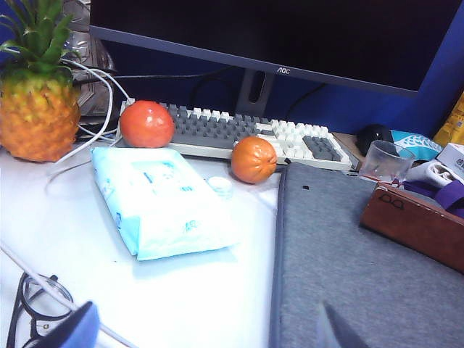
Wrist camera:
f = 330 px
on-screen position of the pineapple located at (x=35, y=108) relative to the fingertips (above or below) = Above.
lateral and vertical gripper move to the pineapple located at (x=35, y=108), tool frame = Left by 24.4 cm and down by 4.7 cm.
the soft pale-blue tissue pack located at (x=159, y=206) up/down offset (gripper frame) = Down by 12.5 cm.
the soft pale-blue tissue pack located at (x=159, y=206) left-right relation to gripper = Left.
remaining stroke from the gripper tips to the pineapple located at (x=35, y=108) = 33.1 cm.
